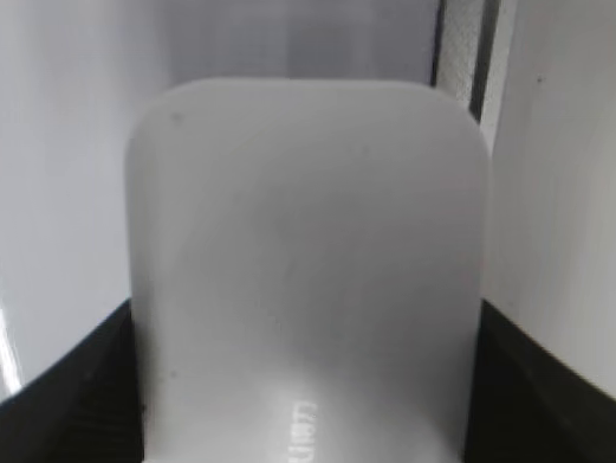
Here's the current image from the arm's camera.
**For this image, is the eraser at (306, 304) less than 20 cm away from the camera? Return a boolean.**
true

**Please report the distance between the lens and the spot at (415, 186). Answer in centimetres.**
around 9.6 cm

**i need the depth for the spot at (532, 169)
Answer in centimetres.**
around 17.0 cm

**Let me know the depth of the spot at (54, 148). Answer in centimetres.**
around 16.2 cm

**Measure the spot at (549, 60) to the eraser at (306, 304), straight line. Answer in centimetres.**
around 10.4 cm

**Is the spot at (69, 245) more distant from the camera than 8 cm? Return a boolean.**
true

